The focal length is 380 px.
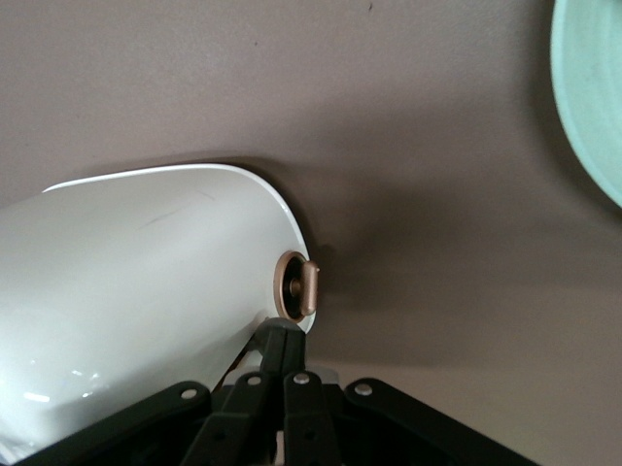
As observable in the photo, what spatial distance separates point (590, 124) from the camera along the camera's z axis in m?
0.152

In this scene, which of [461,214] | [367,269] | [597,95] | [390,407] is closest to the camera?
[390,407]

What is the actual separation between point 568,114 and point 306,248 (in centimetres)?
15.0

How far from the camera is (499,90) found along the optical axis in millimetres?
167

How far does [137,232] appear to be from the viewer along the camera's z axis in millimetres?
150

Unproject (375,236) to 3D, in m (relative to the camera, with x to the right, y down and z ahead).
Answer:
(0.035, 0.001, 0.219)

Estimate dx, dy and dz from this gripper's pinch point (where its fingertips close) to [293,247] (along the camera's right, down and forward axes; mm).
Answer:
(-3, -46, 54)

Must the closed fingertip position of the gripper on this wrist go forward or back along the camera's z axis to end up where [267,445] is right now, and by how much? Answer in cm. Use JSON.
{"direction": "back", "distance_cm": 5.2}

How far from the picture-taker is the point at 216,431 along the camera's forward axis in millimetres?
85

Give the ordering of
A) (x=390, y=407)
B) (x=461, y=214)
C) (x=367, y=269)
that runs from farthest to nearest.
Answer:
1. (x=367, y=269)
2. (x=461, y=214)
3. (x=390, y=407)

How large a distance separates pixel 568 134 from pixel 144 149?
235 mm

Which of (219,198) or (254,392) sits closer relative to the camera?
(254,392)

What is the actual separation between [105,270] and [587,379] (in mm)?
257

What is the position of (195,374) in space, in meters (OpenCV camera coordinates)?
(-0.046, 0.054, 0.143)

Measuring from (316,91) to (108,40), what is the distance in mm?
131

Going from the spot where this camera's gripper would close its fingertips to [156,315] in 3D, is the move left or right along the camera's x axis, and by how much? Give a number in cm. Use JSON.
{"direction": "left", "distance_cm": 4.7}

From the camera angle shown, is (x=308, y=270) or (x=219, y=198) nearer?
(x=219, y=198)

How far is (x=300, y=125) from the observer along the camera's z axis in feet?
0.669

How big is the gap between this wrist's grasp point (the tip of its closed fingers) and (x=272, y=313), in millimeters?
36

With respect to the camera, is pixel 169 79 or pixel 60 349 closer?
pixel 60 349

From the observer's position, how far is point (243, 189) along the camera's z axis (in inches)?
7.78

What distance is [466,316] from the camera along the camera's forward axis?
0.223 meters

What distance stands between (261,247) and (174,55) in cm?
12.2

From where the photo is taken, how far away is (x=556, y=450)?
0.245 meters

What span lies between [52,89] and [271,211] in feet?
0.587

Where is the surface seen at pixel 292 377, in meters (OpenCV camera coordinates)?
(-0.007, 0.045, 0.117)

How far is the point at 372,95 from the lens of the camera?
186 millimetres
